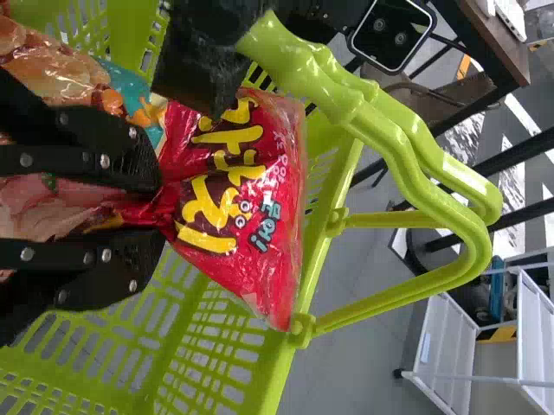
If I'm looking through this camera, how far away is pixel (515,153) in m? ~1.52 m
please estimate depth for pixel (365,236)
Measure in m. ~1.76 m
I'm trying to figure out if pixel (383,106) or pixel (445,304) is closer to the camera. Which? pixel (383,106)
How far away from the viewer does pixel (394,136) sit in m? ~0.09 m
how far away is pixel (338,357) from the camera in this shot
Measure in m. ~1.38 m
